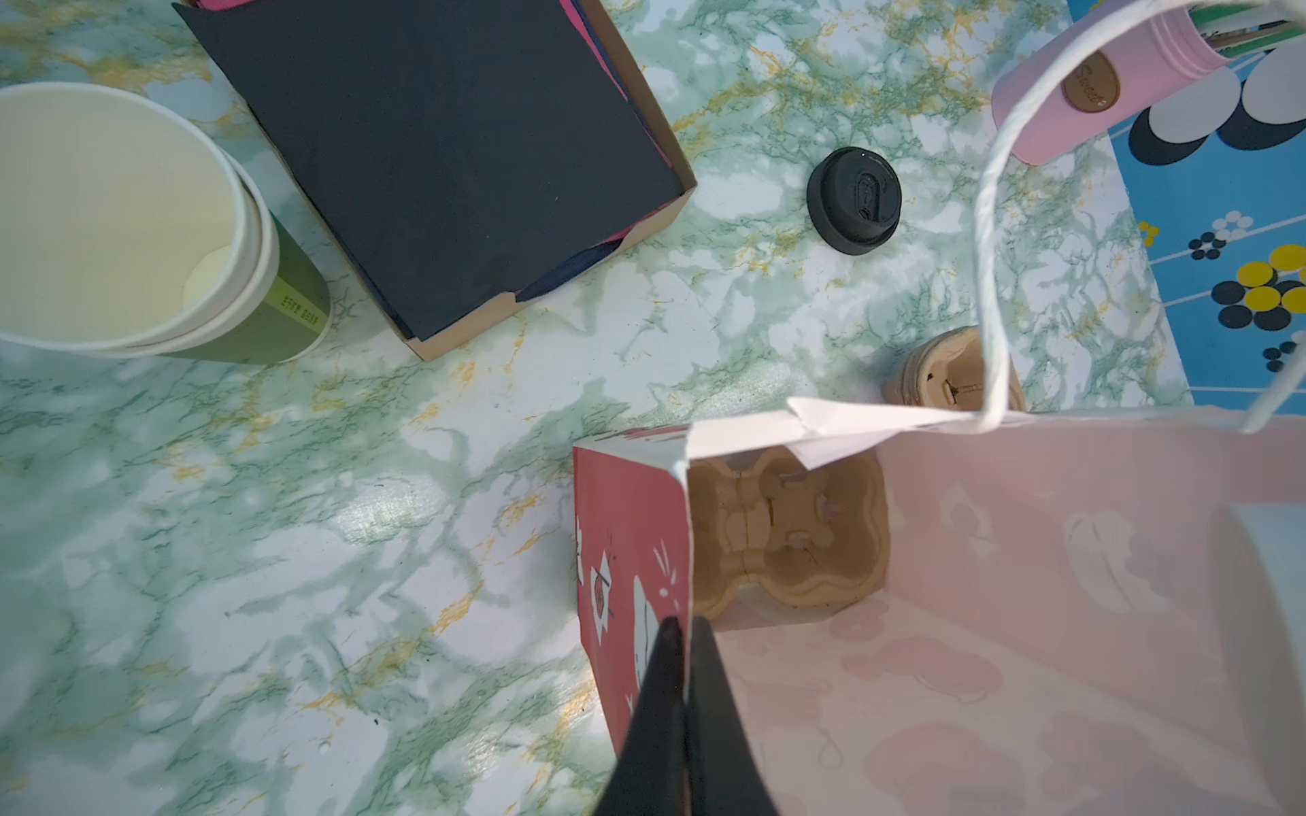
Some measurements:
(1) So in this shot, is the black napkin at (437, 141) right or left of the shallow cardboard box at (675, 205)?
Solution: Left
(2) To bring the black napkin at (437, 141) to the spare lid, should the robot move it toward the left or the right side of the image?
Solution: Right
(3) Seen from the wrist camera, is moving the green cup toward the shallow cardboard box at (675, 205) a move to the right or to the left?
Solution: Right
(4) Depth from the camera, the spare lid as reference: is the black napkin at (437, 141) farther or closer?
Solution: Closer
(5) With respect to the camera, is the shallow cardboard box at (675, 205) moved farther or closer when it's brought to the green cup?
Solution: Closer
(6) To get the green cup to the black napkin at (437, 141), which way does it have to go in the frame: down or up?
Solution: Up
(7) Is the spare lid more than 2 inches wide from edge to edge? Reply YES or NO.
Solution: YES
